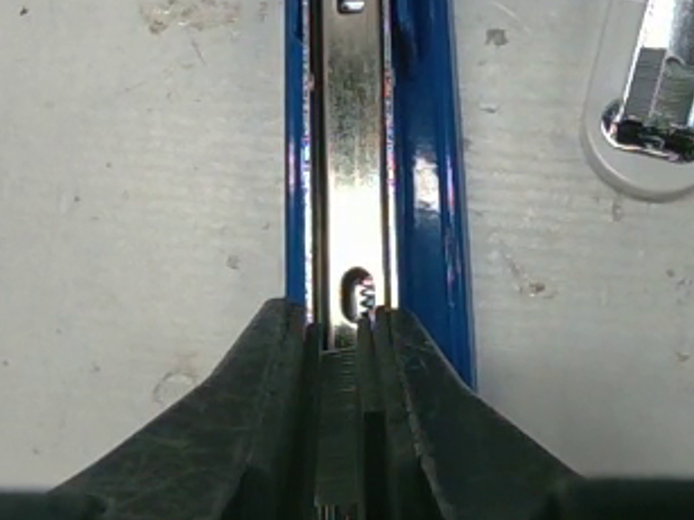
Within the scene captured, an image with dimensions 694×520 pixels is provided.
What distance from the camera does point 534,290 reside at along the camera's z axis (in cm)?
19.0

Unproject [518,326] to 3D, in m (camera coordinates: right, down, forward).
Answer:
(0.033, 0.013, 0.190)

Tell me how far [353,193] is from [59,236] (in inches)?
2.99

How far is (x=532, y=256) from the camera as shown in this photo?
0.190 metres

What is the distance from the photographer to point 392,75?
16.9 cm

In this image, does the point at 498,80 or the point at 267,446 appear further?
the point at 498,80

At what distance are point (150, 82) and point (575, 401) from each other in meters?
0.108

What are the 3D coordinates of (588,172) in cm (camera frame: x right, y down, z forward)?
(4.7, -1.7, 19.0)

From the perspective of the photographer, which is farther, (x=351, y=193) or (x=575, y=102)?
(x=575, y=102)

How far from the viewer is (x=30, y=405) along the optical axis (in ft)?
0.678

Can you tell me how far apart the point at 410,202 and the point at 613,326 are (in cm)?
4.6

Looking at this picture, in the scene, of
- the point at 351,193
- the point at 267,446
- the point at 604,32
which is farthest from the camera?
the point at 604,32

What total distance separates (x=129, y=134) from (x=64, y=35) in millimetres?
27

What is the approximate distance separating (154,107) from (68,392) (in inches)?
2.43

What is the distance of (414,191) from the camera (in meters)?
0.183

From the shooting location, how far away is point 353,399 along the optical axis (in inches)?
6.02

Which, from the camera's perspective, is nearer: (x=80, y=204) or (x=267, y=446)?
(x=267, y=446)

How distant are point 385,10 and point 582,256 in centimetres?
6.1

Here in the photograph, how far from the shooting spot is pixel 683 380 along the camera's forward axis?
18.4 cm

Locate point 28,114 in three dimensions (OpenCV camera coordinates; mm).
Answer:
(-69, -32, 211)

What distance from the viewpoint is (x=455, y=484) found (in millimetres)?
80

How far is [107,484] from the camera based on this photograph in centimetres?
8.1

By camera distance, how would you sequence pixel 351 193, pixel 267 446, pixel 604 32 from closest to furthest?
pixel 267 446 < pixel 351 193 < pixel 604 32
